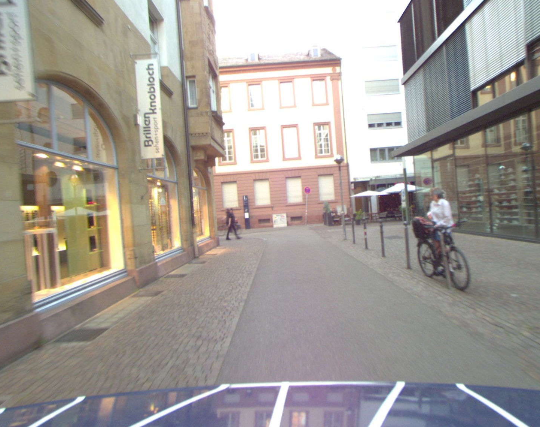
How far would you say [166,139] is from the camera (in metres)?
9.58

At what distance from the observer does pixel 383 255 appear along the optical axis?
1044 cm

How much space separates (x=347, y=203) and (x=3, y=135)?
2656cm

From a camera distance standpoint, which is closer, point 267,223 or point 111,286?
point 111,286

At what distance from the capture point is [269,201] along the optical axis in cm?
2891

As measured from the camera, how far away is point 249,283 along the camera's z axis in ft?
25.4

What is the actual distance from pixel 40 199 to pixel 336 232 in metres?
16.3

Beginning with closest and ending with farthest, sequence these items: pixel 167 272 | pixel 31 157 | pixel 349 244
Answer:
pixel 31 157 < pixel 167 272 < pixel 349 244

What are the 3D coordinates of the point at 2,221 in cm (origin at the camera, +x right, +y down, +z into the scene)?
(-294, 8, 391)

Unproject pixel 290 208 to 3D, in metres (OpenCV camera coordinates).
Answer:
(1.78, -0.40, 28.82)

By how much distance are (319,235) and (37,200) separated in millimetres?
15598

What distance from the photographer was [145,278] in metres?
7.42

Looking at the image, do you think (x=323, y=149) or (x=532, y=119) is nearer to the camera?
(x=532, y=119)

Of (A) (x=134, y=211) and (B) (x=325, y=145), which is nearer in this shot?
(A) (x=134, y=211)

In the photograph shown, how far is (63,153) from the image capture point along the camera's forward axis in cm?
750

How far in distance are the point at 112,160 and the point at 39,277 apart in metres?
2.73

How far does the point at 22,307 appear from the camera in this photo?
4.08 meters

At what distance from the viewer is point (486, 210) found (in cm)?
1158

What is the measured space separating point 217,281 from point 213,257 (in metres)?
4.27

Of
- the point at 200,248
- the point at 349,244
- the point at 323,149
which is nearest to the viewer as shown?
the point at 200,248

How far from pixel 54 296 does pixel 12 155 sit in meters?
2.05

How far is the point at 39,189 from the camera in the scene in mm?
5224

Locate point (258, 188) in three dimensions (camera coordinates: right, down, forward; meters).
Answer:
(-0.90, -2.07, 28.92)
